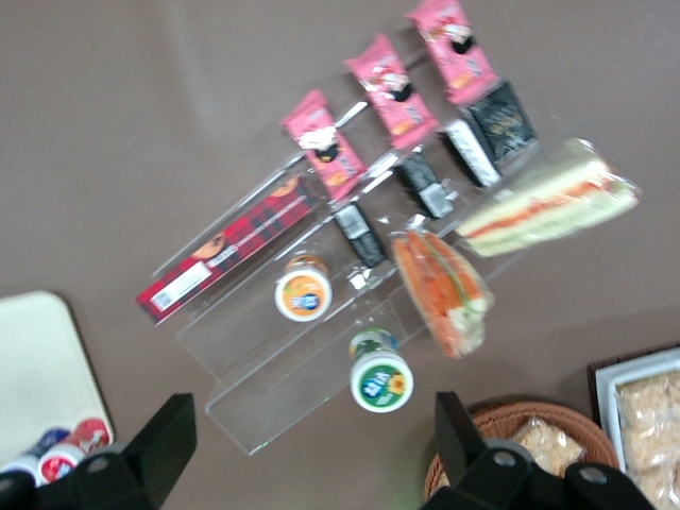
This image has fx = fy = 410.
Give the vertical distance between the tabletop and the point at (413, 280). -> It's 8.2 inches up.
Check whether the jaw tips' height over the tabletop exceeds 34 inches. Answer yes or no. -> No
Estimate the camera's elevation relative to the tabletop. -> It's 22.4 inches up.
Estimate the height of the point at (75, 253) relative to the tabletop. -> It's 0.0 inches up.
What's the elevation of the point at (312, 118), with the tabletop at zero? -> Its height is 2.7 inches.
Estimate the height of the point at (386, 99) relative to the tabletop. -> It's 2.7 inches up.
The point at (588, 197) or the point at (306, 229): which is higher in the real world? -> It's the point at (588, 197).
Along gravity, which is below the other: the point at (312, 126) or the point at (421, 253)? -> It's the point at (312, 126).
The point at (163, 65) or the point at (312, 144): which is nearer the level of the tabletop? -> It's the point at (163, 65).
